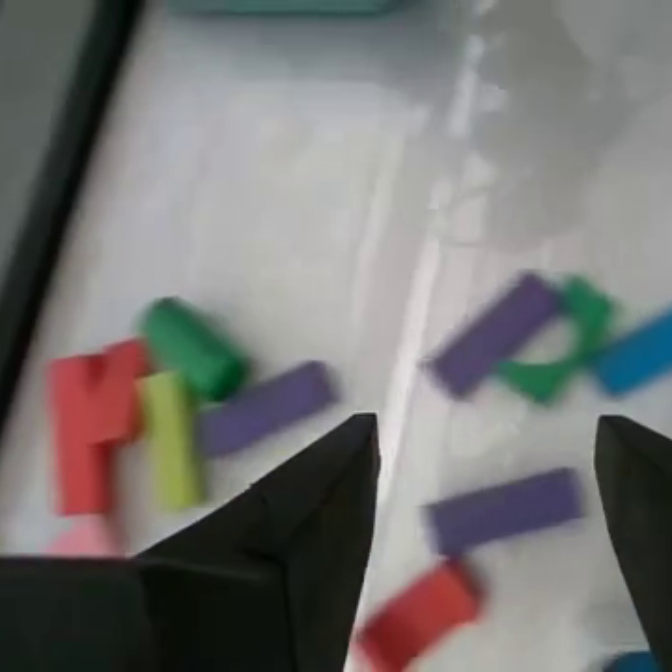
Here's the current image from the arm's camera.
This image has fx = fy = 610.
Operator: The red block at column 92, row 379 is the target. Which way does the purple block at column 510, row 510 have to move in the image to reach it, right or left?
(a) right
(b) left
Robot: (b) left
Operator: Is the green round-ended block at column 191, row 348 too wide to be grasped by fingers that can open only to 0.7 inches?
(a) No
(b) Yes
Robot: (b) Yes
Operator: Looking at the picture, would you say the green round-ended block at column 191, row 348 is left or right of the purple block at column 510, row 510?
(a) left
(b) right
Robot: (a) left
